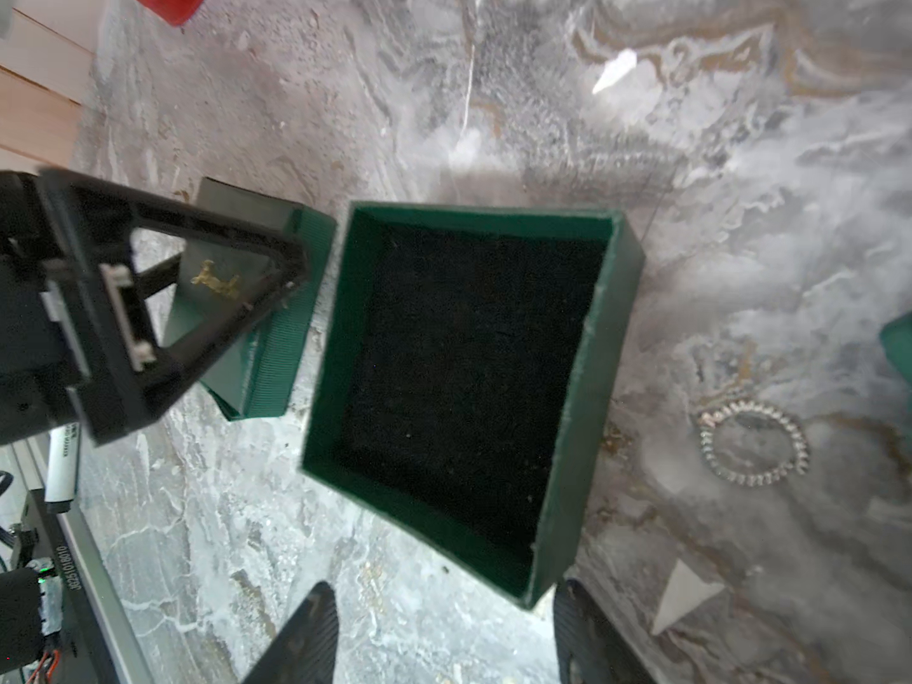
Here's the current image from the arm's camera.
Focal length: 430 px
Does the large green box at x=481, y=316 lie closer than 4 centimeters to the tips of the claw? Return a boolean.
false

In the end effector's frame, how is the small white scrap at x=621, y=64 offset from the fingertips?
4.7 centimeters right, 10.5 centimeters up, 8.1 centimeters forward

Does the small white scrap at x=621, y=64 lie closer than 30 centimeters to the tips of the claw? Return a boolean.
true

